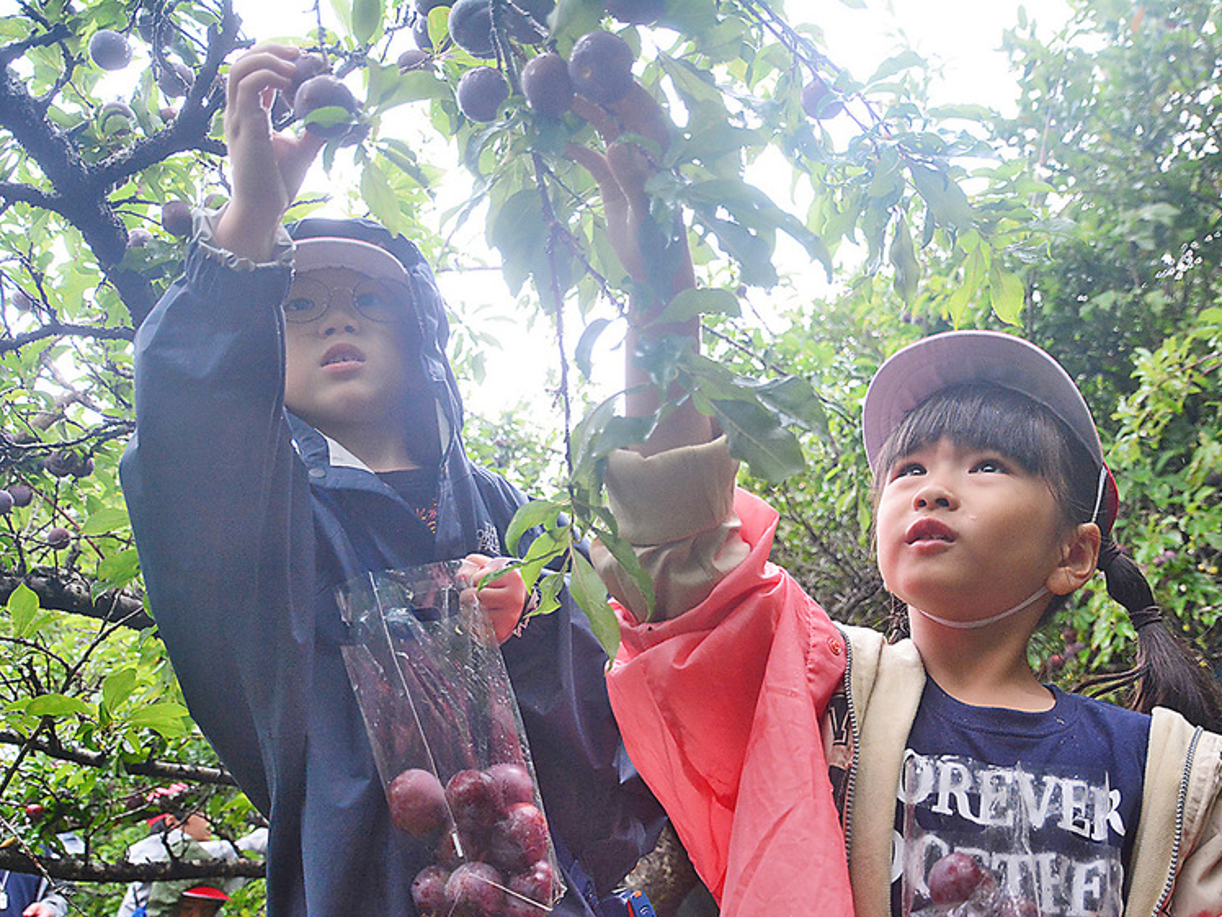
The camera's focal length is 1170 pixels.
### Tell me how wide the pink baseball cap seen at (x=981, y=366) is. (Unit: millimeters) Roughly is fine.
154 mm.

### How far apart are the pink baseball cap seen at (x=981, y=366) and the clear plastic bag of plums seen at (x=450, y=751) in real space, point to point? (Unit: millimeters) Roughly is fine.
441 mm.

